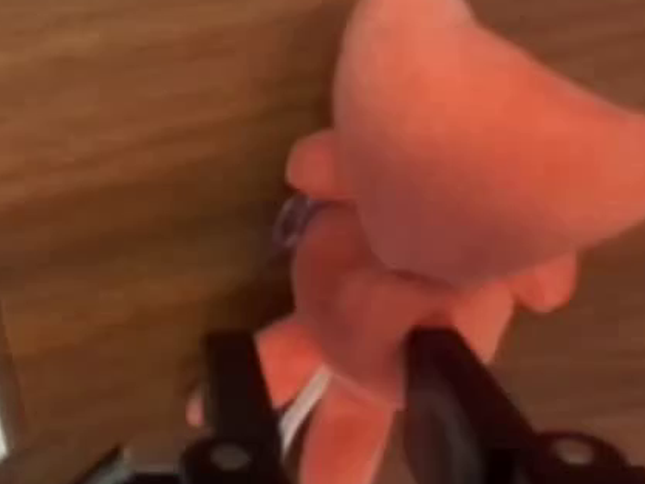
[INFO] depth reading for the surface at (221, 313): 19.1 cm
[INFO] the surface at (474, 220) depth: 16.3 cm
[INFO] farther from viewpoint the surface at (501, 121) vs the surface at (268, 126): the surface at (268, 126)
[INFO] sensor-to-surface at (50, 144) distance: 18.1 cm
[INFO] distance camera to the surface at (64, 105): 17.9 cm
[INFO] depth to the surface at (81, 356): 19.0 cm
[INFO] d(the surface at (268, 126), the surface at (474, 220)): 4.1 cm
